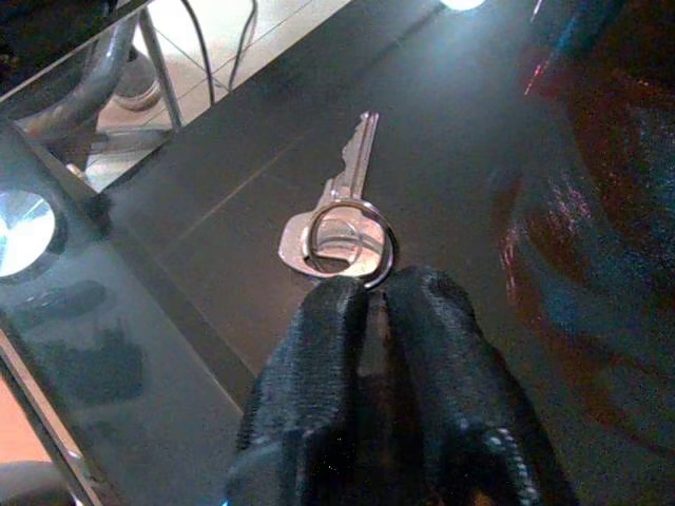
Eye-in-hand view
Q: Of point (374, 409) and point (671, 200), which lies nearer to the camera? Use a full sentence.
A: Between point (671, 200) and point (374, 409), the nearer to the camera turns out to be point (374, 409).
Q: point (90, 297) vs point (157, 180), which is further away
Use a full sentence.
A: Given point (90, 297) and point (157, 180), the farther one from the lens is point (157, 180).
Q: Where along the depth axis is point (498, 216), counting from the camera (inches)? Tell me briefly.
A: By my estimate, point (498, 216) is 4.8 inches from the camera.
